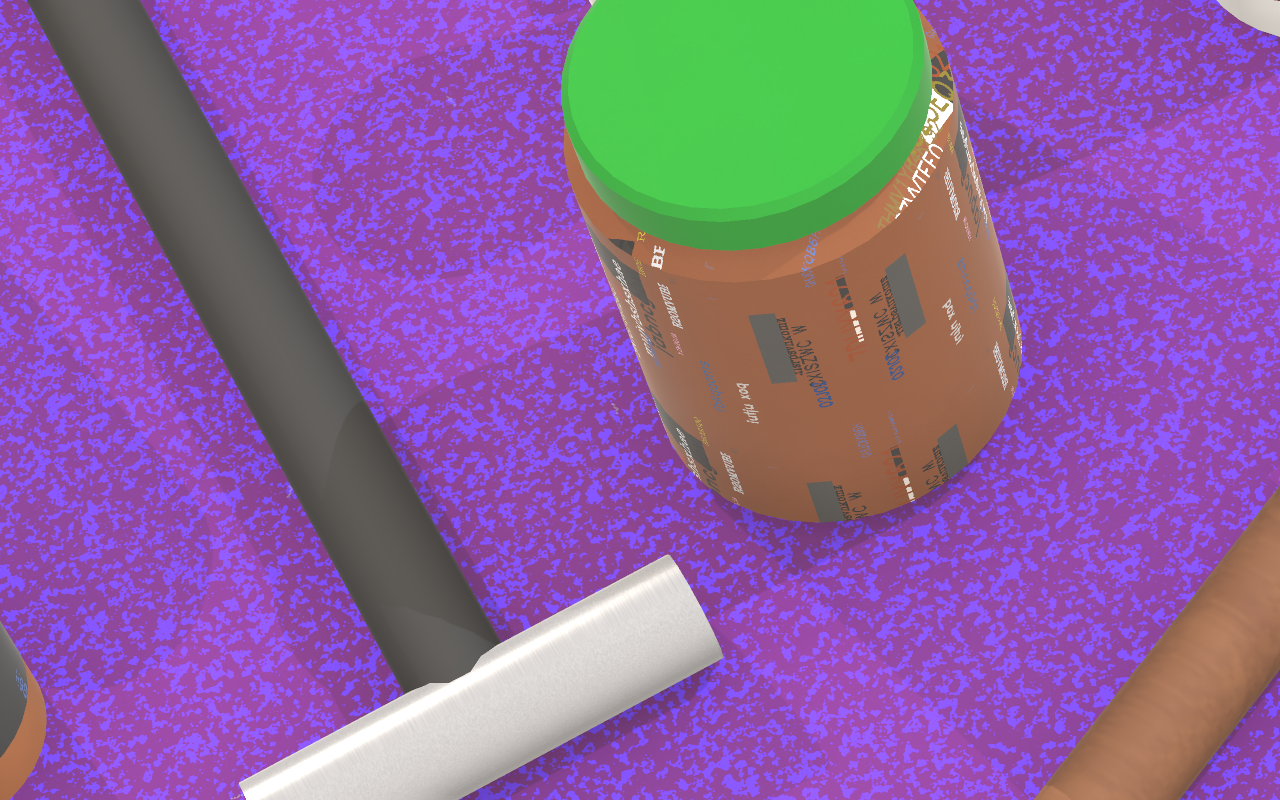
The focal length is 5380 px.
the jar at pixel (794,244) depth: 115cm
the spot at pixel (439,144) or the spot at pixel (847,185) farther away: The spot at pixel (439,144)
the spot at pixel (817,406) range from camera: 119cm
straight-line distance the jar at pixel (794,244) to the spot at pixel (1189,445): 13cm
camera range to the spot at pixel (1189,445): 123cm
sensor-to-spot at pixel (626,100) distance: 116cm
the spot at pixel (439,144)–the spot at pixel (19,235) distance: 11cm
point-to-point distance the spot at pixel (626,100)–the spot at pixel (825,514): 12cm
